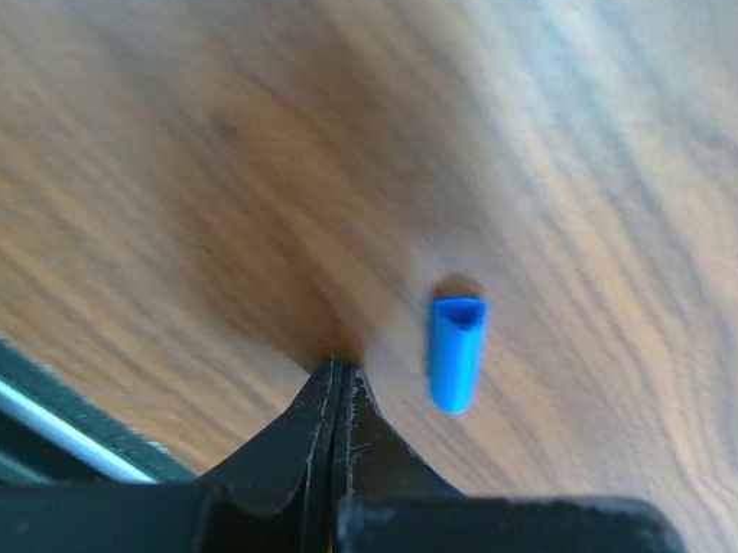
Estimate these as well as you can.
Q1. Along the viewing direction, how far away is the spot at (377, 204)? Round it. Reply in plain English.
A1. Estimated at 0.12 m.

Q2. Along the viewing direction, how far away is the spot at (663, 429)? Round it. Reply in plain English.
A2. Estimated at 0.17 m.

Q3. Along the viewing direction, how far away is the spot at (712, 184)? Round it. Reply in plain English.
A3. Estimated at 0.12 m.

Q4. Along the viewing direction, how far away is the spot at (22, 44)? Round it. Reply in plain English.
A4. Estimated at 0.10 m.

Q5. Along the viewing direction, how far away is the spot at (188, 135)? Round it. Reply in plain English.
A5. Estimated at 0.11 m.

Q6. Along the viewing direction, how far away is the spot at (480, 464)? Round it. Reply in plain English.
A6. Estimated at 0.18 m.

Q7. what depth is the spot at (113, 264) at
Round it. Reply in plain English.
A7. The spot at (113, 264) sits about 0.13 m away.

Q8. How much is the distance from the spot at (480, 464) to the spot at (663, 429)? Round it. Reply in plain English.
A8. Approximately 0.06 m.

